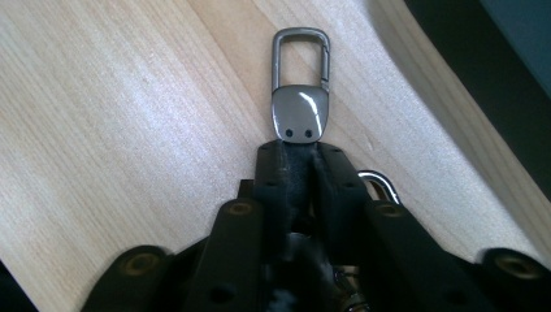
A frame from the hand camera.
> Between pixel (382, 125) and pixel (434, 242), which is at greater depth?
Pixel (382, 125) is further.
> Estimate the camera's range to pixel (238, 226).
I'd estimate 67 millimetres.
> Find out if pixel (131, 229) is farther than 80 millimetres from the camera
yes
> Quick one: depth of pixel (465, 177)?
Depth: 109 millimetres.
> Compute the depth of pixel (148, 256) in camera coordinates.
Depth: 62 millimetres.
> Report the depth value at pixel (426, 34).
Depth: 103 millimetres.
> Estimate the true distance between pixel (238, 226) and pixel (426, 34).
Best guess: 97 millimetres.
